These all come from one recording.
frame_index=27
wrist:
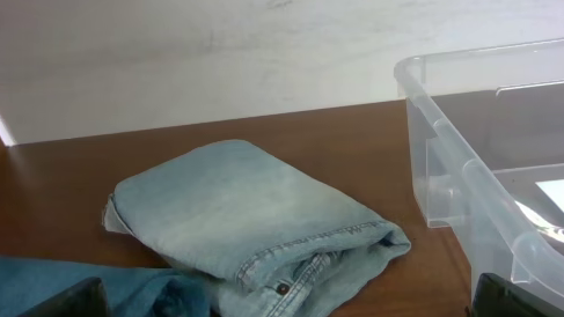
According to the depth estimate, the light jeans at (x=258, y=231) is 30.4 cm from the camera.
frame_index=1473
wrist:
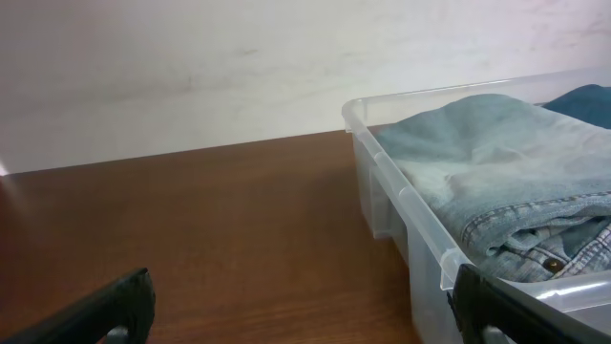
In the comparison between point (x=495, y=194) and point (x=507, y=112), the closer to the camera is point (x=495, y=194).
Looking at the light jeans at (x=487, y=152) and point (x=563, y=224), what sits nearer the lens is point (x=563, y=224).
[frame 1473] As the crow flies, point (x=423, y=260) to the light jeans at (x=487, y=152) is 15.7 cm.
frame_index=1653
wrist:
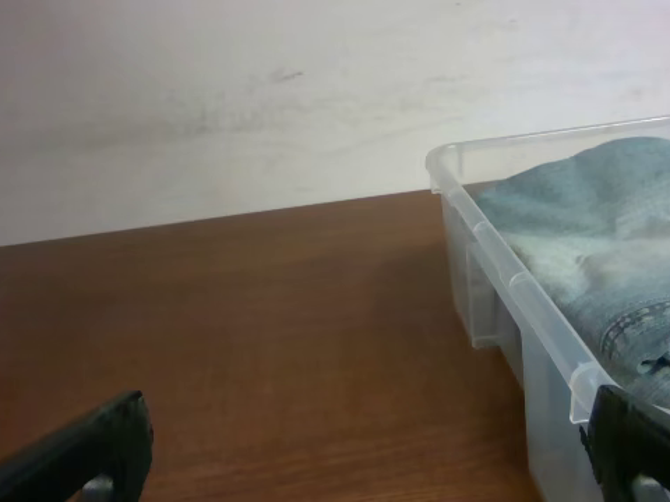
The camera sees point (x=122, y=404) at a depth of 8.9 cm.
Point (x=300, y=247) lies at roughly 53.1 cm from the camera.
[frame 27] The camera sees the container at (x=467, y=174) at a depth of 19.1 cm.
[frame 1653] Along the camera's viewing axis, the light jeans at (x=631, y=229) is 27.7 cm out.
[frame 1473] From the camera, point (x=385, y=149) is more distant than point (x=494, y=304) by 25.8 cm.
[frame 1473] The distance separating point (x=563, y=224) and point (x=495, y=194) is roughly 4.0 cm.
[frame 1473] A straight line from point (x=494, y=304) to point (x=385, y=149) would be 26.7 cm long.
